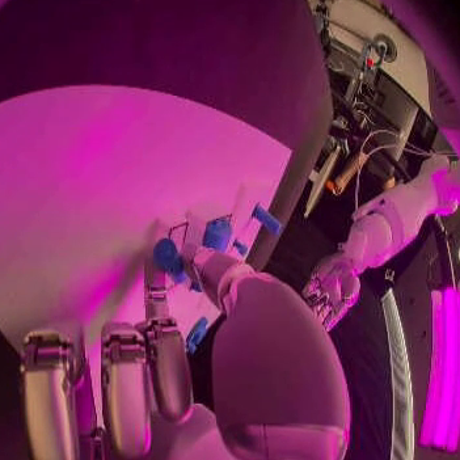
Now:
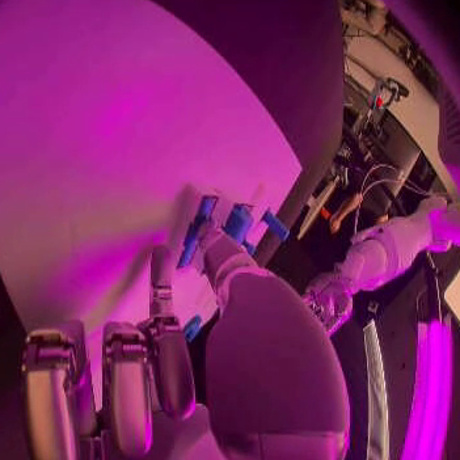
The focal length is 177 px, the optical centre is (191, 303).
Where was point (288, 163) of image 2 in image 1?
[274, 154]
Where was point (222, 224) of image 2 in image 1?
[200, 243]
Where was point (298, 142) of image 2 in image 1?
[279, 131]
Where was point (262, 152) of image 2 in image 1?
[236, 158]
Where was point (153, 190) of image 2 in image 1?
[124, 238]
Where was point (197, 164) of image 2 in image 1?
[162, 199]
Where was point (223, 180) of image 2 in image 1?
[195, 200]
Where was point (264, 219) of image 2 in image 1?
[254, 216]
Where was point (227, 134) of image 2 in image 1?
[188, 159]
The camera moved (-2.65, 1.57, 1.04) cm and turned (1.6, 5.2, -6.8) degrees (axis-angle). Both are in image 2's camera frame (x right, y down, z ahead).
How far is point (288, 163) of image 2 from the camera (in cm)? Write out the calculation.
In image 1: (274, 154)
Lens distortion: too large to triangulate
Depth by eye: about 19.3 cm
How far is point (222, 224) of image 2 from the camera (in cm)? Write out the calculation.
In image 1: (200, 243)
Lens distortion: too large to triangulate
Depth by eye: about 13.8 cm
